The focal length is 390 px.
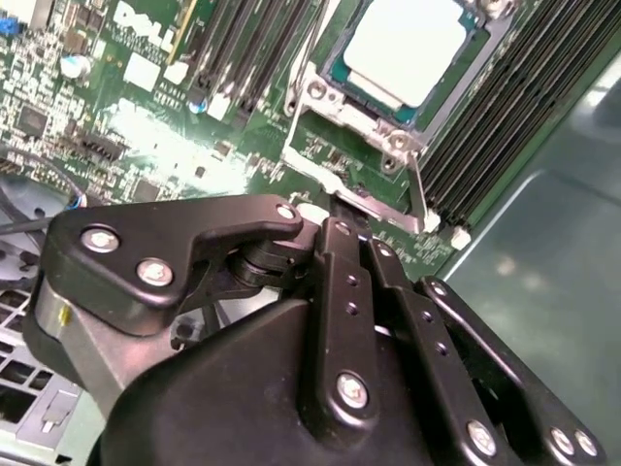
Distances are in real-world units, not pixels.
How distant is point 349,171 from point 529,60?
97 mm

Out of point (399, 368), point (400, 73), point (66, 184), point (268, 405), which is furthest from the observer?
point (66, 184)

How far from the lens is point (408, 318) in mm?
91

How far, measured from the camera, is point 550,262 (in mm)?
163

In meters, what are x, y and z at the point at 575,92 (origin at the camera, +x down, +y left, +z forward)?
(-0.067, -0.130, 0.185)

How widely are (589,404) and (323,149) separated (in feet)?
0.48

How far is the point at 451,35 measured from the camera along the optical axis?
16.5cm

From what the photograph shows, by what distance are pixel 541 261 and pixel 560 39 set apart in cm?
10.2

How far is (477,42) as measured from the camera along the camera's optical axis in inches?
6.77

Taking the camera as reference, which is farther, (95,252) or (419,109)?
(419,109)

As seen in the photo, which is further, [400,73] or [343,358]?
[400,73]

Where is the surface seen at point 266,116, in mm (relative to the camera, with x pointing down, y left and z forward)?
(-54, 20, 183)

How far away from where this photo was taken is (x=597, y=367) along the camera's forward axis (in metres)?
0.13

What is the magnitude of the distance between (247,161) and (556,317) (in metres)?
0.15

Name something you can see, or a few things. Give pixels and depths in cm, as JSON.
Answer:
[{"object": "silvery cpu cover", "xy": [361, 116], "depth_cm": 18.0}, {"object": "thin silvery lever rod", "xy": [417, 189], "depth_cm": 19.2}]

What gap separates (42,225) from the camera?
18.3cm

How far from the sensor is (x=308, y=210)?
139 millimetres

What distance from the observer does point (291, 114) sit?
182mm
